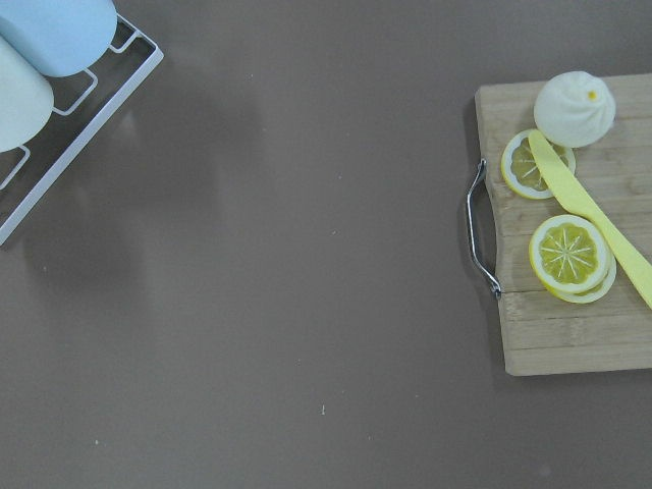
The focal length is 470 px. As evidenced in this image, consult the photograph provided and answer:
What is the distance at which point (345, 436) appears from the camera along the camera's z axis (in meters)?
0.38

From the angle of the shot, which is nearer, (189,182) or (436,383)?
(436,383)

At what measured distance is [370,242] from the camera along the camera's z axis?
0.40m

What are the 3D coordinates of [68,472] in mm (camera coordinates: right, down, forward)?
(-211, 184, 387)

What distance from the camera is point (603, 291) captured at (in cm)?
36.2

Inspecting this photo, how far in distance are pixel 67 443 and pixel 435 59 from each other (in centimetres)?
45.0

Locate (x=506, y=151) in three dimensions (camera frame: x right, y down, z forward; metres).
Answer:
(0.146, -0.078, 0.383)

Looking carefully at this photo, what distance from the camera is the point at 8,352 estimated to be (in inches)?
15.76

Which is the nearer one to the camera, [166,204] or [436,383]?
[436,383]

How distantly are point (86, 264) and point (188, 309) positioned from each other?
9.9 cm

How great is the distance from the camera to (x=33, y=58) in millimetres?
316

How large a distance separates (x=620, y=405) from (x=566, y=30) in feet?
1.05

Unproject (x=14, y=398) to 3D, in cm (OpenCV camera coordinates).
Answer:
(-26.2, 12.7, 39.5)

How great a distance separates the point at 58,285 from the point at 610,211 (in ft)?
1.51

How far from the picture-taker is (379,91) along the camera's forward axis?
41.3 cm

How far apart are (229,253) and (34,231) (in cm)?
17.4

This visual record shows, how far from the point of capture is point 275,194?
0.41 m

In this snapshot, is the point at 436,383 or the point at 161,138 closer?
the point at 436,383

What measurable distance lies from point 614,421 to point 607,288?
0.11 metres

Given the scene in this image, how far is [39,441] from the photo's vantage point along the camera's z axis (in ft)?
1.28

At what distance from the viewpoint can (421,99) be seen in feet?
1.35
